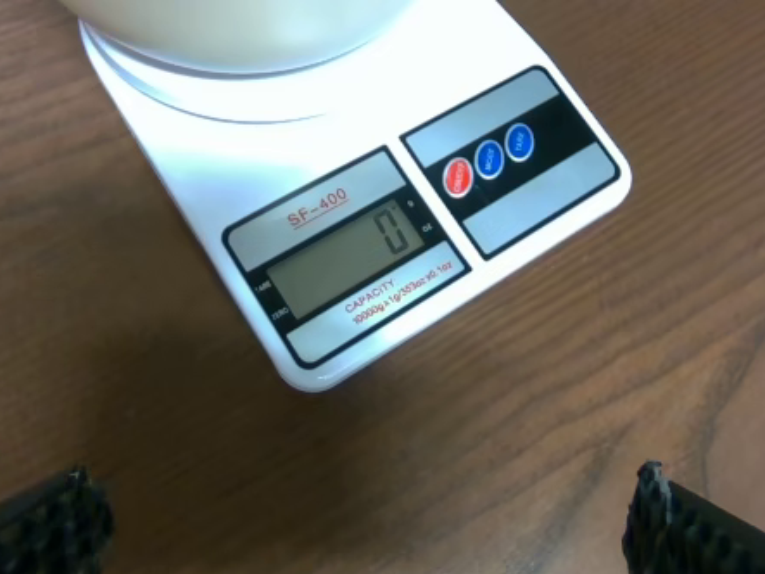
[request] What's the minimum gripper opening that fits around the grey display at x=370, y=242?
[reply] Around 2.0 centimeters, I'd say.
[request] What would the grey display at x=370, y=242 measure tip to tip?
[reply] 5.1 centimeters end to end.
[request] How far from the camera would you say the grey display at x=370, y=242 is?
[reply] About 19.2 centimeters from the camera.
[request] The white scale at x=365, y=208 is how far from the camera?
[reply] The depth is 19.5 centimeters.
